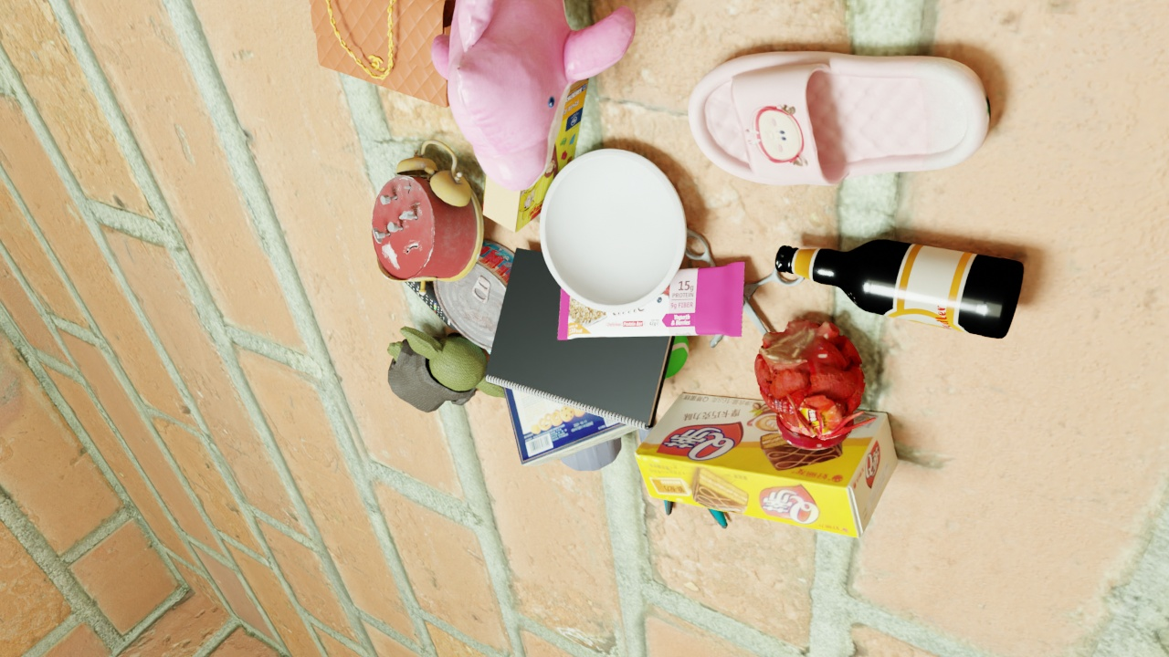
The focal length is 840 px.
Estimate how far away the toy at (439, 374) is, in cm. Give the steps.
Edge pixels: (389, 386), (501, 386)
Real size: about 14.6 cm
Apparent size = 501 - 389 = 112 px
Distance = focal length * real size / apparent size = 840 * 14.6 / 112 = 109.5 cm
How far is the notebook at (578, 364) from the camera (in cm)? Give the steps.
Edge pixels: (500, 312), (666, 365)
Real size: about 17.7 cm
Apparent size = sqrt((666 - 500)^2 + (365 - 312)^2) = 174 px
Distance = focal length * real size / apparent size = 840 * 17.7 / 174 = 85.4 cm
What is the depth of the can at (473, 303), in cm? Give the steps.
Edge pixels: (495, 241), (471, 341)
Real size: about 12.0 cm
Apparent size = sqrt((495 - 471)^2 + (341 - 241)^2) = 103 px
Distance = focal length * real size / apparent size = 840 * 12.0 / 103 = 97.9 cm
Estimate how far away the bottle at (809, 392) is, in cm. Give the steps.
Edge pixels: (808, 320), (808, 448)
Real size: about 11.5 cm
Apparent size = 448 - 320 = 128 px
Distance = focal length * real size / apparent size = 840 * 11.5 / 128 = 75.5 cm
